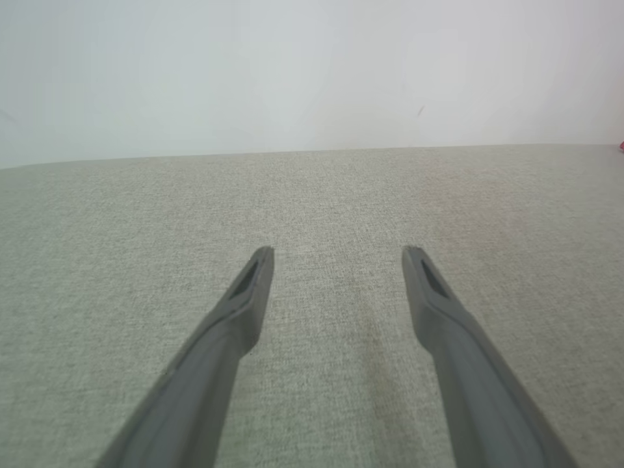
(1) What depth does the camera see the point at [41, 424] at?
Solution: Maybe 113 mm.
(2) How much is the distance from the point at [168, 172] to the point at [235, 75]?
Solution: Just about 227 mm.
(3) Let me know the depth of the point at [427, 416].
Solution: 111 mm.
(4) Quick one: depth of the point at [235, 75]?
Solution: I'd say 444 mm.
(5) Distance between the point at [333, 182] and the point at [305, 447] please
Solution: Looks like 195 mm.
